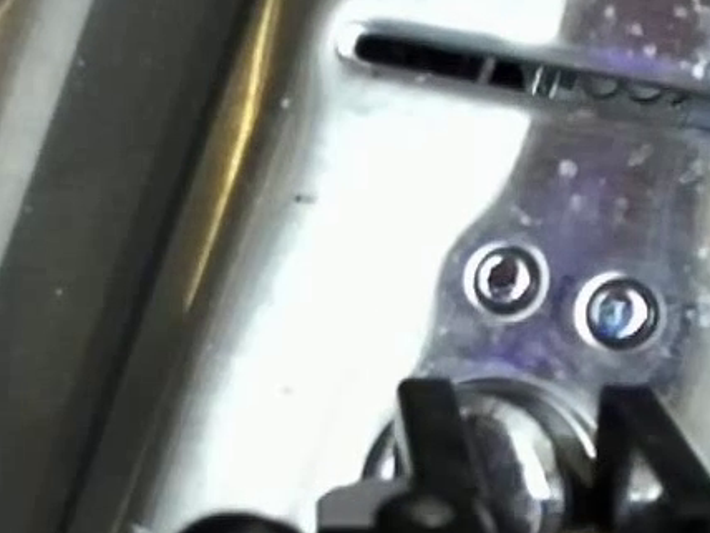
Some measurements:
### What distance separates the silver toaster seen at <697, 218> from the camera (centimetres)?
Looks like 18.8 centimetres.

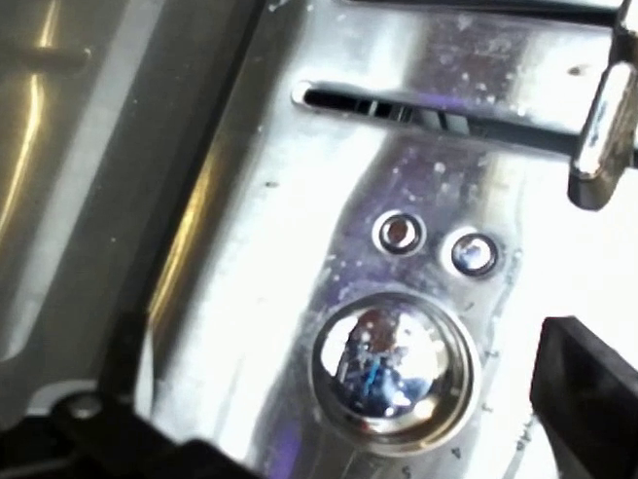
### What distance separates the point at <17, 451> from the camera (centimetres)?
Looks like 10.5 centimetres.

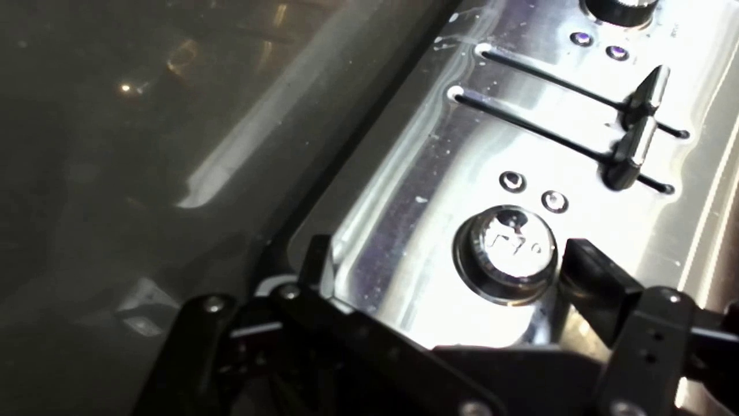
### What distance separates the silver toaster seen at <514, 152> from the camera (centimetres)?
Looks like 19.6 centimetres.

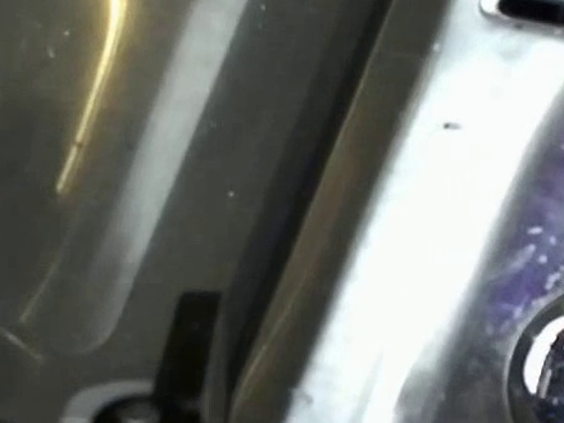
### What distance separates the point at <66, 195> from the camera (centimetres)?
Looks like 19.7 centimetres.

